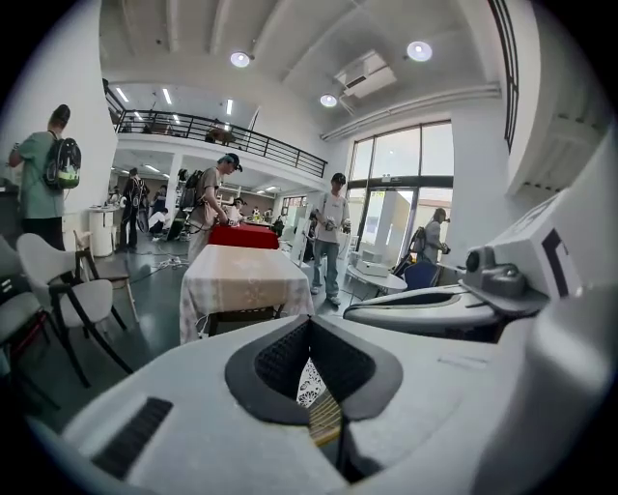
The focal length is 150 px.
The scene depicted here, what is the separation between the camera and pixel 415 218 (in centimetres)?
328.1

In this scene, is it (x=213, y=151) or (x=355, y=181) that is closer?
(x=213, y=151)

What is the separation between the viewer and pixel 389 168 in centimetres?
385.8

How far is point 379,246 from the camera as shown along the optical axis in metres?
2.970

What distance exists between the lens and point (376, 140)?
4237 millimetres

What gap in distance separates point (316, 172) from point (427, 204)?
13.738 feet

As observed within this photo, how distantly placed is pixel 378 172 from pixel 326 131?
313.9 cm

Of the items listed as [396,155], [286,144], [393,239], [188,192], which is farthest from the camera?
[286,144]

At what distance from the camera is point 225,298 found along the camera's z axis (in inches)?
24.36

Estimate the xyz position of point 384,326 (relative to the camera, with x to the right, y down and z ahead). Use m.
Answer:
(0.047, 0.051, 0.078)

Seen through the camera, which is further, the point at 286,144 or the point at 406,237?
the point at 286,144

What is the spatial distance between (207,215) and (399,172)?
470.0 cm

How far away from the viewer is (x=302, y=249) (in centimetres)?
310.7

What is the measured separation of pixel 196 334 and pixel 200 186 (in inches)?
55.29

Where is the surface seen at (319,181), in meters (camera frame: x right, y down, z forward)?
(0.406, -2.494, 5.456)

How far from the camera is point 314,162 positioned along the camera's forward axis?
545.8 centimetres

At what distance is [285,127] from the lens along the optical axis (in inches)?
178.44

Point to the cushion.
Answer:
(311, 385)
